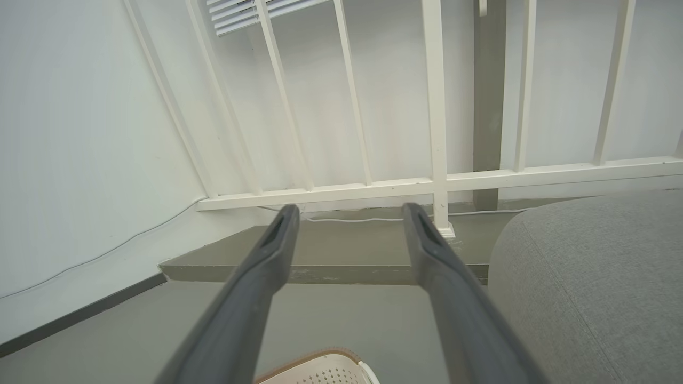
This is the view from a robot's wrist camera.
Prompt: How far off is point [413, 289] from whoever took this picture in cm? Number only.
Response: 71.5

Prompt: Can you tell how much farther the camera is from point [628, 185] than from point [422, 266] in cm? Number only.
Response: 69.5

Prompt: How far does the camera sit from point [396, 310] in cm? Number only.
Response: 66.9

